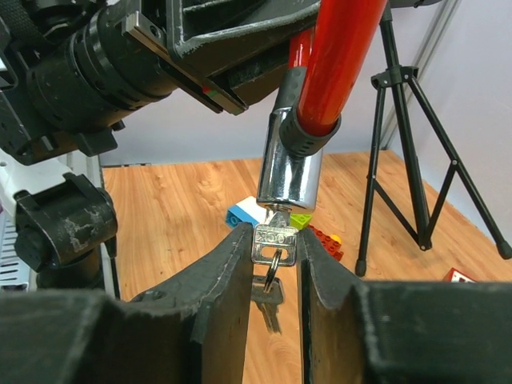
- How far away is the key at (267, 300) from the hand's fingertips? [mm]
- Around 29 millimeters to the key at (267, 300).
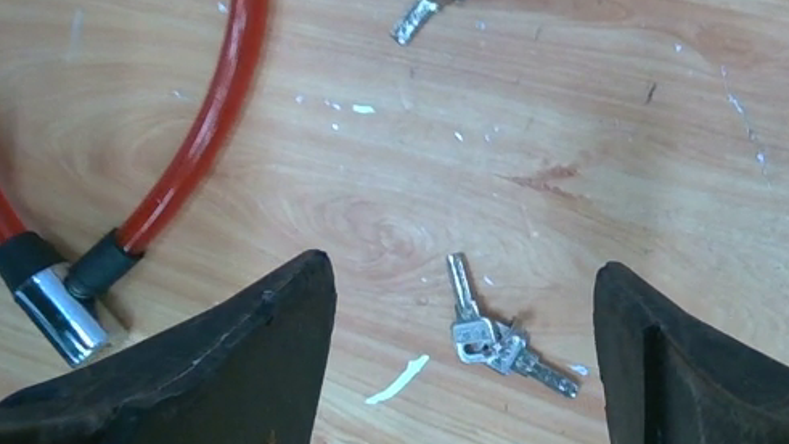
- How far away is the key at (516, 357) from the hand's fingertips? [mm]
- Around 115 millimeters to the key at (516, 357).
